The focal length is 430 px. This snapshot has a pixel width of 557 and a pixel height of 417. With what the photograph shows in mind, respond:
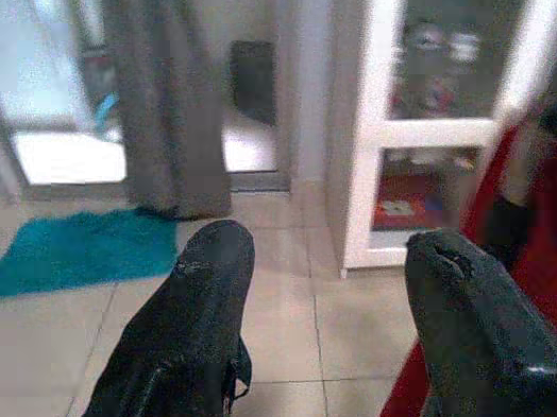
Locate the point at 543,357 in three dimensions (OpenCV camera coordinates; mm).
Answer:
(37, 21, 59)

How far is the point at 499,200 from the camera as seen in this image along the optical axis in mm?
282

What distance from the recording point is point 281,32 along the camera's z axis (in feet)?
3.817

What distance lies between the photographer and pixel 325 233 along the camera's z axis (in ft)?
4.265

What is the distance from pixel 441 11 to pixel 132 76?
0.701 meters

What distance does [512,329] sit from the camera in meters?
0.063

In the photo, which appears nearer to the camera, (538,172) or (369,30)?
(538,172)

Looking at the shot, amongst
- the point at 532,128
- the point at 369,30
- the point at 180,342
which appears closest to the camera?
the point at 180,342

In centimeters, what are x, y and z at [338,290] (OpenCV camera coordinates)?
(15.9, 21.7, 114.0)

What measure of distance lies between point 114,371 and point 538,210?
0.274 meters

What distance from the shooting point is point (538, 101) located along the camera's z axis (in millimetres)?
238

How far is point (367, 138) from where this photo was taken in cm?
92.1

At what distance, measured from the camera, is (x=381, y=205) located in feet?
3.782

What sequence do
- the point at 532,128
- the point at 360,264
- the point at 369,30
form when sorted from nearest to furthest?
the point at 532,128
the point at 369,30
the point at 360,264

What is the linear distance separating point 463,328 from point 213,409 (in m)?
0.043

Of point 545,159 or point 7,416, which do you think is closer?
point 545,159

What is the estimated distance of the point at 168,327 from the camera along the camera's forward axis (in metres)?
0.066

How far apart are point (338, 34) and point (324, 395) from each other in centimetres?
82.7

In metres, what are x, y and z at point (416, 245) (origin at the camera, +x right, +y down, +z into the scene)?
(0.031, 0.008, 0.095)

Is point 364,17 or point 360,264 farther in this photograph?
point 360,264

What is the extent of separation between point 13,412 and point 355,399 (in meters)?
0.707

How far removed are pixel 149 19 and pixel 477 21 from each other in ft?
2.316

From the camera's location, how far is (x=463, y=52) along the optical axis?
0.909 metres
